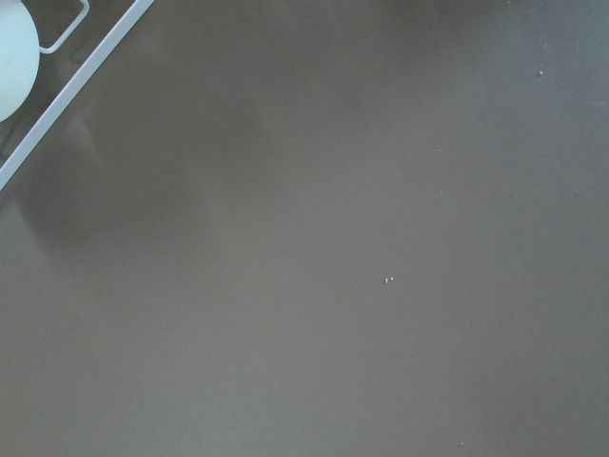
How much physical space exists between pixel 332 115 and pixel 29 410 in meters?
0.311

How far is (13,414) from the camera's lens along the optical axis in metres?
0.329

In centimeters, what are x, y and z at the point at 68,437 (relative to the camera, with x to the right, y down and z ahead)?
(-17.7, 15.4, 32.9)

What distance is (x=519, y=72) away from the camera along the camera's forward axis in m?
0.306

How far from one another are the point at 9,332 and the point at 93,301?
0.226 feet

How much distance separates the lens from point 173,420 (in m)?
0.326

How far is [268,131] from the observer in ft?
1.024

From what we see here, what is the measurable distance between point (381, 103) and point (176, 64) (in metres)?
0.146

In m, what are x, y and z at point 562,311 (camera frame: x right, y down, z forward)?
(0.184, 0.057, 0.315)

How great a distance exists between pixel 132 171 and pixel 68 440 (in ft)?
0.675

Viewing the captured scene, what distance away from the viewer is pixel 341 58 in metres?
0.308

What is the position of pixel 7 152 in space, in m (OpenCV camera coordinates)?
(-0.215, -0.056, 0.318)

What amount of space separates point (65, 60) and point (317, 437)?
1.067 ft

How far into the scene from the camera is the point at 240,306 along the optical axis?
320 millimetres

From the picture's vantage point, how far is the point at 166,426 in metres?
0.326

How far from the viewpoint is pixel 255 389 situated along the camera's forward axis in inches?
12.73

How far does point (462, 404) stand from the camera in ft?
1.051

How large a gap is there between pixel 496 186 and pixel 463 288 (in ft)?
0.249
